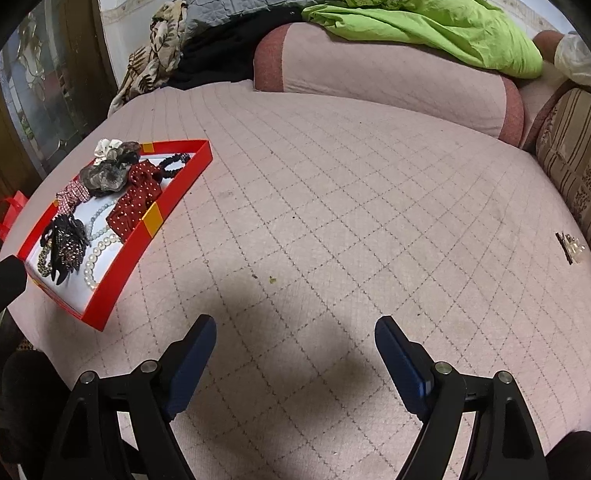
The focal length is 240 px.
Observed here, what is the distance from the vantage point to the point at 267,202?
25.2 centimetres

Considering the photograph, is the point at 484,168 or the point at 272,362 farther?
the point at 484,168

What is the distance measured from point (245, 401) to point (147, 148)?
37.8 centimetres

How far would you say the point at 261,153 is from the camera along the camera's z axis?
1.039 ft

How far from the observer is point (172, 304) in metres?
0.174

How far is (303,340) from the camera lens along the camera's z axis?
0.520 feet

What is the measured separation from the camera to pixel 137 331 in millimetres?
157

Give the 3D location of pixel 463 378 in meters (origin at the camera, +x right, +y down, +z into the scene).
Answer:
(0.060, 0.048, 0.058)

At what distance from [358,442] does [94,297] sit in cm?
23.0

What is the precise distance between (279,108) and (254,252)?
0.358 m

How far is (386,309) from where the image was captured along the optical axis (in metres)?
0.173

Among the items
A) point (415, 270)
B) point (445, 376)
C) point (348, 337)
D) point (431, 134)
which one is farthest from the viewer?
point (431, 134)

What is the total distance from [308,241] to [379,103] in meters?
0.459

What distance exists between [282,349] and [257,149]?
0.271 meters

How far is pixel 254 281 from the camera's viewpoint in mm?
190

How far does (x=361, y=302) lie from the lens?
177 millimetres

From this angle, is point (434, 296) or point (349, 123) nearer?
point (434, 296)

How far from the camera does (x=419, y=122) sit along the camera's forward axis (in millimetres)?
418

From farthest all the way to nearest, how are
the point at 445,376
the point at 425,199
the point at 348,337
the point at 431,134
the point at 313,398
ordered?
the point at 431,134, the point at 425,199, the point at 348,337, the point at 313,398, the point at 445,376

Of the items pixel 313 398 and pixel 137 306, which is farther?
pixel 137 306

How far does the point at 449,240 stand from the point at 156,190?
0.309 m

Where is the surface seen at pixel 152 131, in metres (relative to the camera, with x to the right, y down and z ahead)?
(-0.307, -0.239, 0.411)

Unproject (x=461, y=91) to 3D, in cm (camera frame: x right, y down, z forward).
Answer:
(42.2, -38.9, 41.4)
